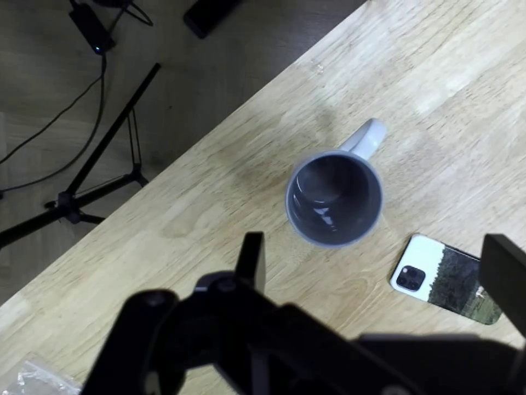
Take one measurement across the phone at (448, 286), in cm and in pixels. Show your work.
Physical size ≈ 7.5 cm
Edges: (441, 307), (462, 251)
Apparent size = √((462 − 441)² + (307 − 251)²) = 60 px
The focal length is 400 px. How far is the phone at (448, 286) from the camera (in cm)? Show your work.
Distance = focal length × physical size / apparent size = 400 × 7.5 / 60 = 50.0 cm
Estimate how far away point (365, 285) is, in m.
0.50
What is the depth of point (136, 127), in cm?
112.3
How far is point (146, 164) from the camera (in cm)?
114.7
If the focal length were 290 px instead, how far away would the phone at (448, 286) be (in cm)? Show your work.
Distance = focal length × physical size / apparent size = 290 × 7.5 / 60 = 36.2 cm
